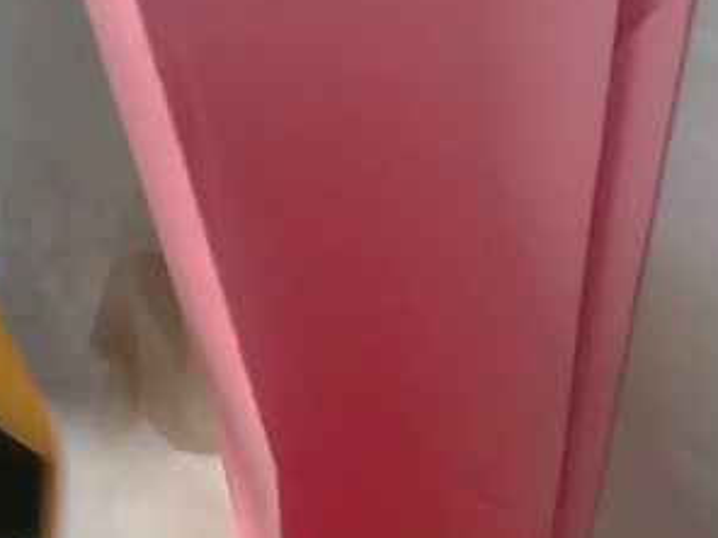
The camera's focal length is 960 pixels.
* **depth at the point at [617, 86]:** 0.076 meters
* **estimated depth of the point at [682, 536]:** 0.072 meters
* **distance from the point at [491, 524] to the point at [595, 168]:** 0.030 meters
